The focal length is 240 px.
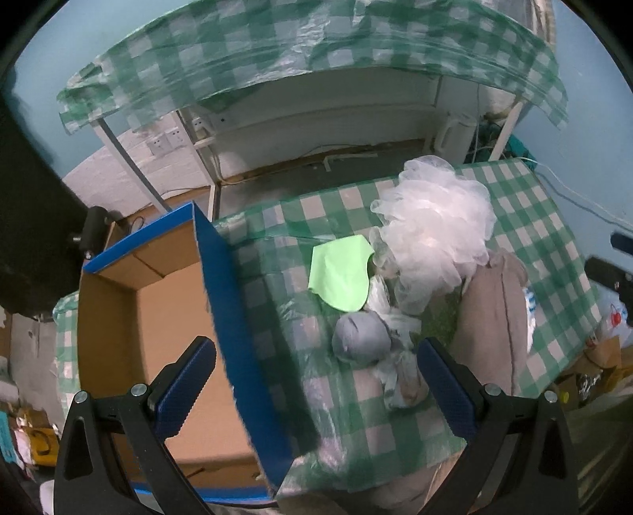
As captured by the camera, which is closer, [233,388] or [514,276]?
[233,388]

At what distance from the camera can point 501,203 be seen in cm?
34.5

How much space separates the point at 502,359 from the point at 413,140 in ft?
3.206

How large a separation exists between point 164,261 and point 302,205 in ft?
0.728

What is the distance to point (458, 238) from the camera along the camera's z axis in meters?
0.215

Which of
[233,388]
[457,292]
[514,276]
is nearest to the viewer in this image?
[233,388]

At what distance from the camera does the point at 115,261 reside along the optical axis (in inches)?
10.22

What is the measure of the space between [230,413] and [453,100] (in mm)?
1072

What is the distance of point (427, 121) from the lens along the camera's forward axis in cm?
77.7

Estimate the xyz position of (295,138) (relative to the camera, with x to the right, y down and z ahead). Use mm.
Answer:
(-72, -471, 801)

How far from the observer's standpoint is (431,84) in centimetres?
61.0

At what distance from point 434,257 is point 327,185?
71.3cm

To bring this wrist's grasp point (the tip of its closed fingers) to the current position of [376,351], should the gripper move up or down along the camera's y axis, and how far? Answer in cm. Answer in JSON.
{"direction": "down", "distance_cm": 4.9}

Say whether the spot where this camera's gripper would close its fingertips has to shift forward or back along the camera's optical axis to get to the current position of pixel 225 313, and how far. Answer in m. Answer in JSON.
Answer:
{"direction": "forward", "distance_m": 0.091}

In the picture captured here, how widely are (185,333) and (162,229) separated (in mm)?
145

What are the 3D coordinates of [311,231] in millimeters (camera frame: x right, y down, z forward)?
(-5, -49, 331)

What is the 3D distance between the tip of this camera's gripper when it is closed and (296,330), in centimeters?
14.5

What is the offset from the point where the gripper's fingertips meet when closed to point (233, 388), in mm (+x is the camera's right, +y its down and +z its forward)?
(-62, 57, 30)

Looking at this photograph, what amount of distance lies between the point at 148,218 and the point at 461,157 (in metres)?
1.367

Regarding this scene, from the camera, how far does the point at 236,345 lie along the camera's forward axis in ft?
0.709

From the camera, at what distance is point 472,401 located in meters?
0.057

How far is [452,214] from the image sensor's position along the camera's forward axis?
21.5 cm

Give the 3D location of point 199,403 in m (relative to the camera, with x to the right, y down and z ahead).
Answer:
(-0.149, 0.177, 0.252)

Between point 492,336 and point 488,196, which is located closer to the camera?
point 492,336

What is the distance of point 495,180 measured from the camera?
36.0cm

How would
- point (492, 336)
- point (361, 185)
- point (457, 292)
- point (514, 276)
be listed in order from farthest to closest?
point (361, 185)
point (457, 292)
point (514, 276)
point (492, 336)

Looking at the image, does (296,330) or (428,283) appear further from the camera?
(296,330)
